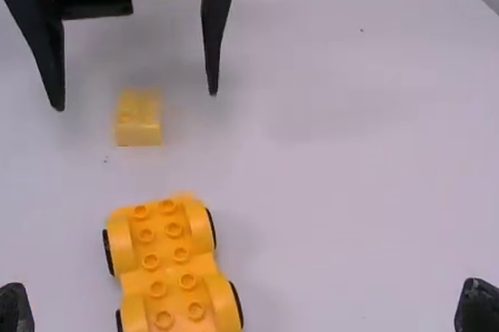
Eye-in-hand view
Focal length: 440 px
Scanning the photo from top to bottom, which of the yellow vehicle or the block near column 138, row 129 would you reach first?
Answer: the block
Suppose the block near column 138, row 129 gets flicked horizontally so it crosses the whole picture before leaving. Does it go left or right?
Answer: right
